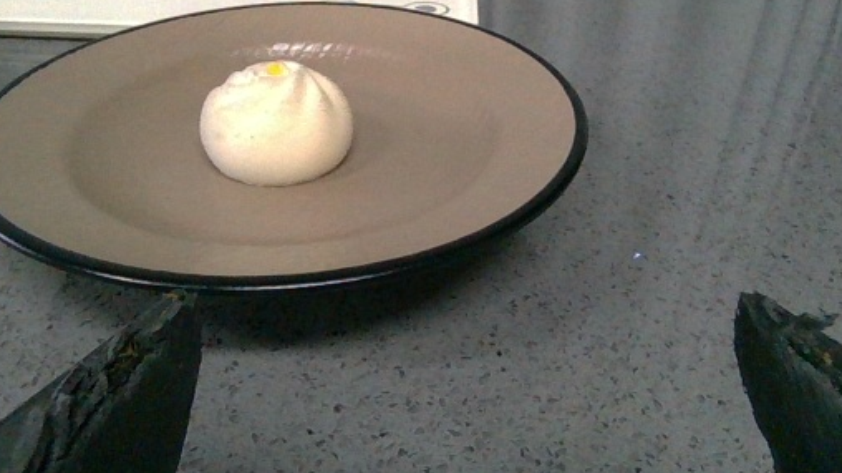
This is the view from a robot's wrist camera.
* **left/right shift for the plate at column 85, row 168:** Left by 12.3 centimetres.
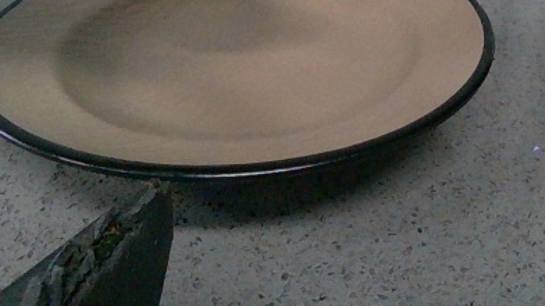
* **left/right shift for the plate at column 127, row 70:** Left by 11.1 centimetres.
